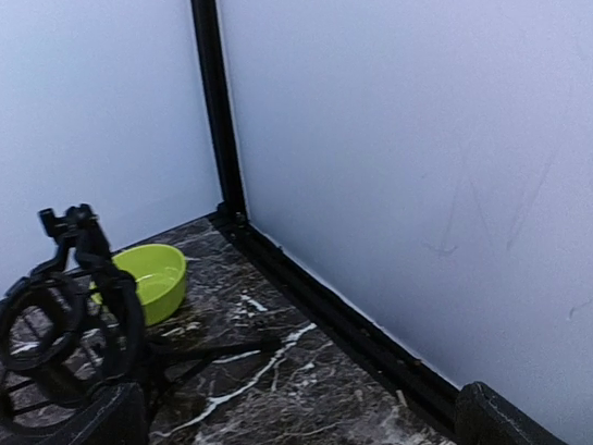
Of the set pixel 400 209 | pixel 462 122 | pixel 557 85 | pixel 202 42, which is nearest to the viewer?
pixel 557 85

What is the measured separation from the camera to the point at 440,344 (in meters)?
0.328

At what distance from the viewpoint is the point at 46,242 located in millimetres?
478

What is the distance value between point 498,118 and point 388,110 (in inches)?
4.02

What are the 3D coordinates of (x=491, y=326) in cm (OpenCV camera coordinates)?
(15.9, 8.6, 26.9)

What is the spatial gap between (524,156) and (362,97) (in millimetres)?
155

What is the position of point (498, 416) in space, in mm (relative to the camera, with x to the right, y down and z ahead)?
(47, 46, 71)

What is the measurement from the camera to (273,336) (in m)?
0.355

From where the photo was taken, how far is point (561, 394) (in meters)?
0.218

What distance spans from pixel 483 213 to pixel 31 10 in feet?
1.862

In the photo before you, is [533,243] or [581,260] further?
[533,243]

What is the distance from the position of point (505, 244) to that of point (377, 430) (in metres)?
0.173

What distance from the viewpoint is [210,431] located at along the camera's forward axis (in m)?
0.270

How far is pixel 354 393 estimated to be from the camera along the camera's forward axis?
0.294 metres

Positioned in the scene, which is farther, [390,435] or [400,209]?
[400,209]

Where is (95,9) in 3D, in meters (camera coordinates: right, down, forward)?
(-0.275, -0.290, 0.401)

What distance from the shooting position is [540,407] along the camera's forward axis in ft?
0.783

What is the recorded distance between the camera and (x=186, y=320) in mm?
387

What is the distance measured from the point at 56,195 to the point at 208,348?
1.102 feet

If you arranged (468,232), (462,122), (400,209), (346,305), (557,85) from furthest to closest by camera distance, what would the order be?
(346,305) > (400,209) > (468,232) > (462,122) > (557,85)

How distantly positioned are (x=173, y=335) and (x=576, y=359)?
370mm

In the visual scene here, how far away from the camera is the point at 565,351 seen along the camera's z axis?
8.33 inches

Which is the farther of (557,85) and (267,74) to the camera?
(267,74)
